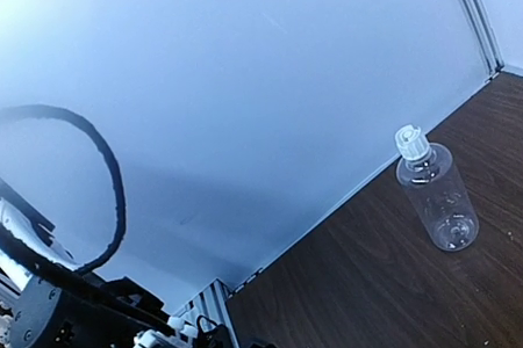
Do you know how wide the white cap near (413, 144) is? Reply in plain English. Somewhere near 3.3 centimetres.
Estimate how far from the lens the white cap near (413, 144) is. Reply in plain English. Around 40.5 centimetres.
